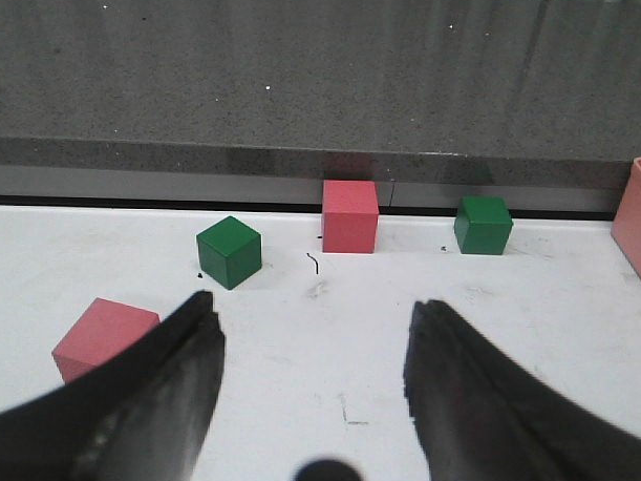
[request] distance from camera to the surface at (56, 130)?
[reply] Roughly 58.6 cm.
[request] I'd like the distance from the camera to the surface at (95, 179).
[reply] I'd estimate 61.5 cm.
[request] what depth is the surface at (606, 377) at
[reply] The camera is 48.3 cm from the surface at (606, 377).
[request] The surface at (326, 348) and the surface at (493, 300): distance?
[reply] Just about 18.8 cm.
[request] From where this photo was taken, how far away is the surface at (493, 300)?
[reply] I'd say 54.8 cm.
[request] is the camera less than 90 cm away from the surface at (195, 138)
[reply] Yes.
